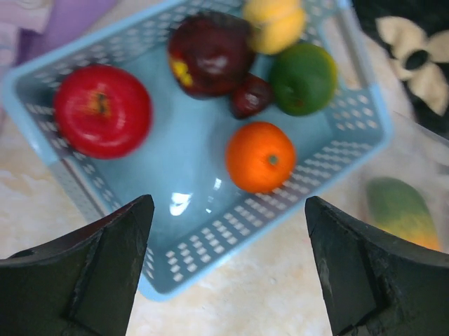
Which of the green fruit located at (303, 78) or the orange toy fruit located at (261, 154) would a wiper moving downward from the image's top border reach sooner?
a: the green fruit b: the orange toy fruit
a

If y grows downward from the top of the photo, does the yellow fruit located at (276, 20) have a smaller y than the green fruit located at (303, 78)?
a: no b: yes
b

